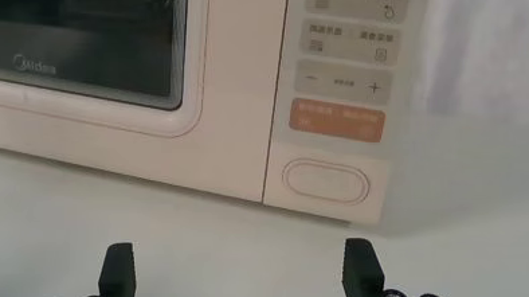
Along whichever side is longest, how long is the button at (341, 184)?
2.2 inches
Please report the distance between the lens and the button at (341, 184).
14.1 inches
